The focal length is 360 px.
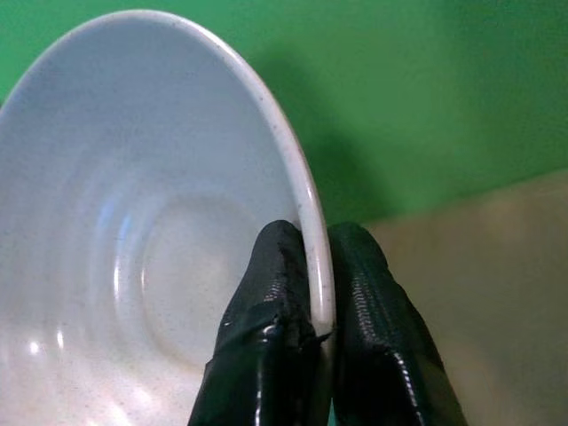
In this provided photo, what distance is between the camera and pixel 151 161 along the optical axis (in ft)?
0.47

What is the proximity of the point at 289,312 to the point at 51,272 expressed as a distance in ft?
0.47

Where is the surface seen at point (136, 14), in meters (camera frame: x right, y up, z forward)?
(-0.041, 0.054, 0.099)

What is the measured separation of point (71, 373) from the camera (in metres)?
0.15

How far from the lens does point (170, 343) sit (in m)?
0.14

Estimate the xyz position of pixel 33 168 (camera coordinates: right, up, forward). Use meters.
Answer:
(-0.107, 0.017, 0.153)

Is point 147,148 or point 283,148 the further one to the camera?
point 147,148

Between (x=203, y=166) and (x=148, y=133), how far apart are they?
0.089 feet

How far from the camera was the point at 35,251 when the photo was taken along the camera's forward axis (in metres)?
0.16

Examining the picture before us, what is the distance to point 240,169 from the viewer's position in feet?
0.39

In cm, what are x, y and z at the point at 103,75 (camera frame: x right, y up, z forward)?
(-6.4, 4.7, 12.7)

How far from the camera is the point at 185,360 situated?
0.473 ft

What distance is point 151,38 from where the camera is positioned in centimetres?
10.4

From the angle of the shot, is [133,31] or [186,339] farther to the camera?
[186,339]

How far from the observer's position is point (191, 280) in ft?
0.46

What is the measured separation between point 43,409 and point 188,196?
10.5 centimetres

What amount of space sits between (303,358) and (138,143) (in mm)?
114

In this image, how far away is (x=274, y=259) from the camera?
0.07 meters

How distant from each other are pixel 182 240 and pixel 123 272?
0.03m

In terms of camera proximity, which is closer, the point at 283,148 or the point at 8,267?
the point at 283,148

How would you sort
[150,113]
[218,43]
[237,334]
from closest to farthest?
[237,334]
[218,43]
[150,113]

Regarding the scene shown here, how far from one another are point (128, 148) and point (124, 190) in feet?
0.06

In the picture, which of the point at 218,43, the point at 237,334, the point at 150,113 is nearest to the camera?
the point at 237,334
